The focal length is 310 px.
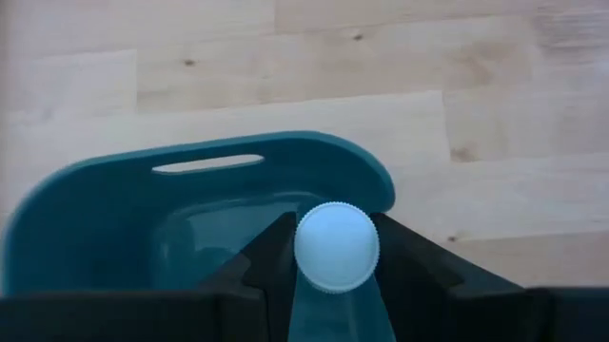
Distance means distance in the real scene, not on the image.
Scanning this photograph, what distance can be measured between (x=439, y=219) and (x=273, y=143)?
121mm

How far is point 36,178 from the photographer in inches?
7.58

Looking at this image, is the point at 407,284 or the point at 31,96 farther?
the point at 31,96

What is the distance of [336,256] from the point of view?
92 mm

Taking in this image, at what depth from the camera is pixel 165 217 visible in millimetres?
177

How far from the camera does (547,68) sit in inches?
7.52

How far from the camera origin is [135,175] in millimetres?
126

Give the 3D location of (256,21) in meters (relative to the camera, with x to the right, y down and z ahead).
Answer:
(-0.033, -0.100, 0.201)

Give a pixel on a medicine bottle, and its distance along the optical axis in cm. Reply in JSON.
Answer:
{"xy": [335, 249], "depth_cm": 9.3}

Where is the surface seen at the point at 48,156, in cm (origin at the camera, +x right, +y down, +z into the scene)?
(-16.5, -1.1, 19.4)

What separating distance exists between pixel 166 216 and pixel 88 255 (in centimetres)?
4.4

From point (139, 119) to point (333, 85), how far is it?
125 millimetres

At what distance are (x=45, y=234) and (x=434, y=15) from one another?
23.7 centimetres

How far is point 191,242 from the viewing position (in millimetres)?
181

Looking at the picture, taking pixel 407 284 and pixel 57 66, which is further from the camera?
pixel 57 66

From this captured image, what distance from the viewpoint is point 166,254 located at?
18.0cm

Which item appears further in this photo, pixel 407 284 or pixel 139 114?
pixel 139 114

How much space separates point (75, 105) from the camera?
7.77 inches
